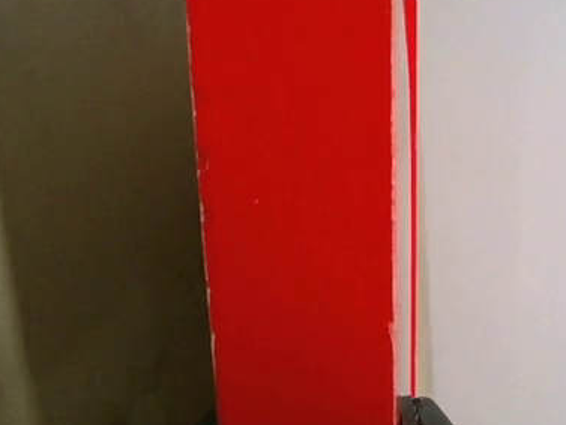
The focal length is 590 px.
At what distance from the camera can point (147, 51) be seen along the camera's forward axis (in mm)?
183

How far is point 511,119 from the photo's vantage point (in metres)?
0.575

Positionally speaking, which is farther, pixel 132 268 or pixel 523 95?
pixel 523 95

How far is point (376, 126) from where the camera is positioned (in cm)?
6.2

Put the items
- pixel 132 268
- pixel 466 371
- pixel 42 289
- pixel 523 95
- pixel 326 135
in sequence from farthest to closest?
pixel 466 371, pixel 523 95, pixel 132 268, pixel 42 289, pixel 326 135

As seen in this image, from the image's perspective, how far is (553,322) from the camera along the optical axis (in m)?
0.588

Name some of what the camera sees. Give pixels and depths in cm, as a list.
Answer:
- red bar [311, 418]: 6.8 cm

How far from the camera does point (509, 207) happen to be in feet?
1.930

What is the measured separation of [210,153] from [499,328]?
0.610 metres

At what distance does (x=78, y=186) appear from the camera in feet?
0.511

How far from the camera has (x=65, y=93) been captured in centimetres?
15.1

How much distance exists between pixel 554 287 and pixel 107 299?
1.746ft

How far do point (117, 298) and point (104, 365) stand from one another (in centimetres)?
1.9

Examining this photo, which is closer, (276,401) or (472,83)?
(276,401)

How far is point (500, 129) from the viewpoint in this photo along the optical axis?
0.581 m

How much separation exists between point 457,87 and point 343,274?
56.9cm

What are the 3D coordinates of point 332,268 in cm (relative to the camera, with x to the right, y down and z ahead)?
(0.6, 0.6, 6.5)

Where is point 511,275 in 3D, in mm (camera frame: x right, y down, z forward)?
(238, 66, 598)
